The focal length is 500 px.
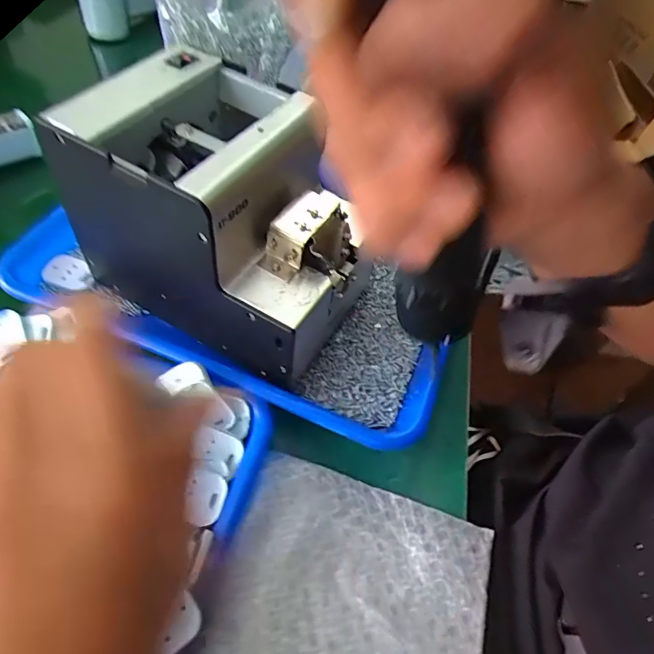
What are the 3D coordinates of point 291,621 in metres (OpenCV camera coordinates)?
(-0.020, 0.165, 0.280)

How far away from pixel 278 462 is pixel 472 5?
27.7 cm

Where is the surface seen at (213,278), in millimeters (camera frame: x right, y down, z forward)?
(-67, -29, 295)

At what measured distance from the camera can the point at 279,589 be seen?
287 mm

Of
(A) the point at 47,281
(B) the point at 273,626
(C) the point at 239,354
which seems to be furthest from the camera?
(A) the point at 47,281

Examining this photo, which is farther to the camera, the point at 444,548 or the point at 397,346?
the point at 397,346

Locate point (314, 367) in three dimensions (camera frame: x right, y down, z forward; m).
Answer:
(-0.009, 0.030, 0.372)

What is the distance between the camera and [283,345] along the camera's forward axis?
30.9cm

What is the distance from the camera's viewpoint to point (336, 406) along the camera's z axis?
35.4 cm

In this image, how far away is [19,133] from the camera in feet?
1.461

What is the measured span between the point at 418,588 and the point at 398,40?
28.8 cm

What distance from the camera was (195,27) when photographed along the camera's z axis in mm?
463

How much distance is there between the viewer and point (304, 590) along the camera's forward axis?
290mm

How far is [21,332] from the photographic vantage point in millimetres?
331

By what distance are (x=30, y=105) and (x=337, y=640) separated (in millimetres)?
1019

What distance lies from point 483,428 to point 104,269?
14.19 inches

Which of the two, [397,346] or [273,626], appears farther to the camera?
[397,346]

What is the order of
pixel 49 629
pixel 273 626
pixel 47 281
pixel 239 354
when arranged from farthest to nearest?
pixel 47 281 → pixel 239 354 → pixel 273 626 → pixel 49 629

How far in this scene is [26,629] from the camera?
104 mm

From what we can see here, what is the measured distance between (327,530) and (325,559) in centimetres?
1.7

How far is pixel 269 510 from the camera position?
0.308 m

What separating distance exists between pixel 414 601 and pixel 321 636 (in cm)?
5.8

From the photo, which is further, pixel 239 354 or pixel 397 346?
pixel 397 346
